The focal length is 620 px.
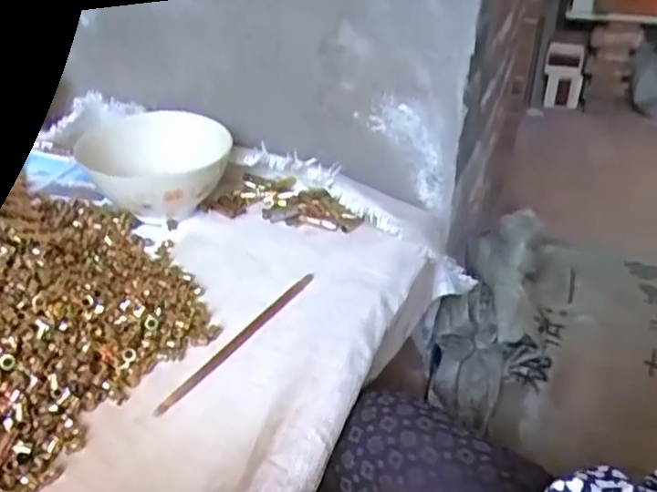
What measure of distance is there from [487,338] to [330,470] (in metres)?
0.389

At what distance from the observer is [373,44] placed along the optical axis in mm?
572

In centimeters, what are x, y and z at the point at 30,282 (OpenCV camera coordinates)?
(-23.0, 2.8, 47.9)

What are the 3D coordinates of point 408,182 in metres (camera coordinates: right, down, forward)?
(0.084, -0.066, 0.652)

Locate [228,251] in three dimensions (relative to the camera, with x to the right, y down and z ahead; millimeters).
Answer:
(-96, 6, 601)

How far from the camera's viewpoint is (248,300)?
0.539 metres

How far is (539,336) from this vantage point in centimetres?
76.0

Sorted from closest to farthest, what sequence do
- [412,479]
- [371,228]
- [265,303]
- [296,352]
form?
[412,479] → [296,352] → [265,303] → [371,228]

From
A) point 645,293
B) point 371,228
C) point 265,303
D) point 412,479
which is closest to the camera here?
point 412,479

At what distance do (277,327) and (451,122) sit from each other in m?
0.256

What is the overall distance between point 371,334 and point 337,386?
2.54 inches

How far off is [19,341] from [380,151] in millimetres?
374

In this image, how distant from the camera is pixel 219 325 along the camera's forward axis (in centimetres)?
50.8

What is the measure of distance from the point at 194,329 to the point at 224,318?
0.027 metres

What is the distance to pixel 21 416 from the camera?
41.9cm

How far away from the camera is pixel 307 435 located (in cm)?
41.0

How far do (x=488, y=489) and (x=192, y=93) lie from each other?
1.614 feet

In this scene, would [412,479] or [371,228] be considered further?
[371,228]

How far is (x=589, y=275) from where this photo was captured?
0.886m

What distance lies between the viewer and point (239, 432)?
423 mm

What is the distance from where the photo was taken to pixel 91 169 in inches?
22.73

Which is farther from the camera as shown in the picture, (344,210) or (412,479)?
(344,210)
